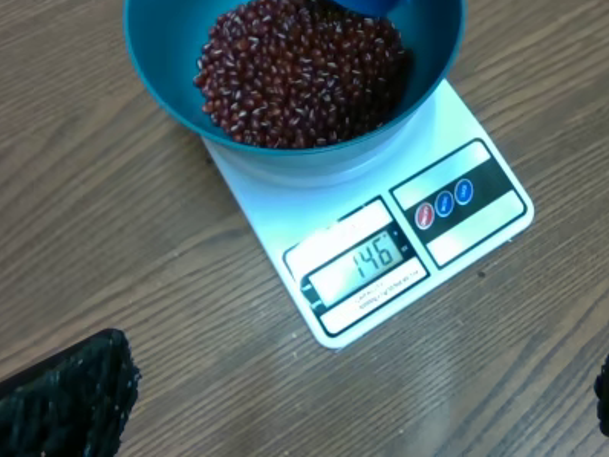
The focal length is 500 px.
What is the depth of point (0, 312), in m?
0.289
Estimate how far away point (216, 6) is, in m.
0.299
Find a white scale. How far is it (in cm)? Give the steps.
Pixel: (374, 226)
Edges: (265, 249), (481, 126)
Size in pixels = √((481 - 265)² + (249 - 126)²) = 249 px
Physical size ≈ 15.2 cm
Distance from the camera = focal length · physical size / size in pixels = 500 · 15.2 / 249 = 30.5 cm
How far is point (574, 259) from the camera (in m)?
0.309
